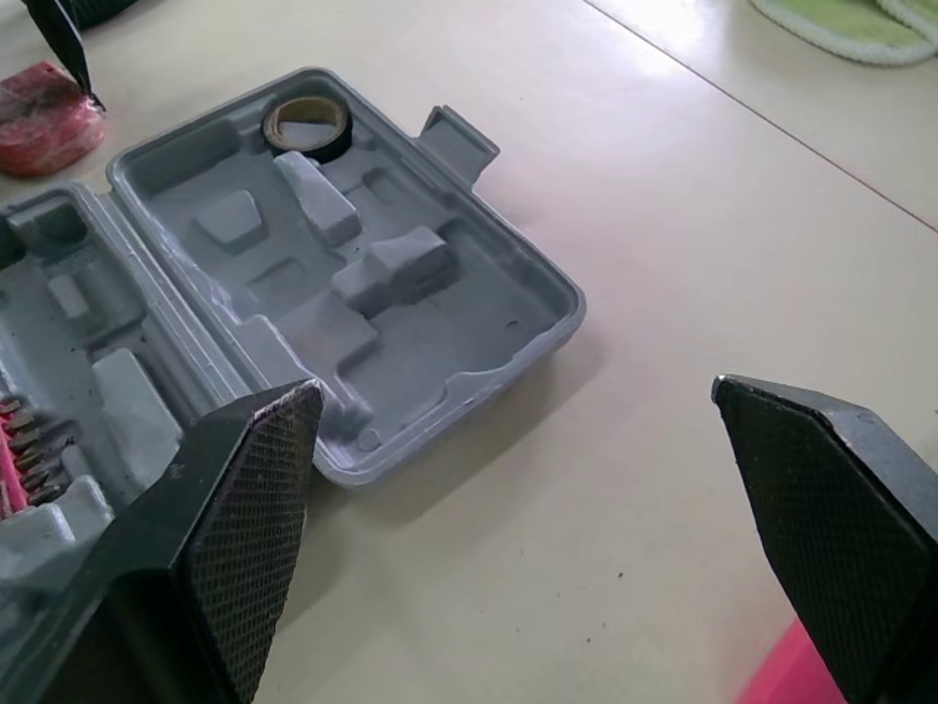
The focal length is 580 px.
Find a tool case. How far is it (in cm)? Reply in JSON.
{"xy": [236, 270], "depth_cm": 24.6}
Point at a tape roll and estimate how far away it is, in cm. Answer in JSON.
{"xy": [327, 113], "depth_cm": 28.6}
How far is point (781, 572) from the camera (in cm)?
8.3
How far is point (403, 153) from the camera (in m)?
0.266
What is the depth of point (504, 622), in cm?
18.4
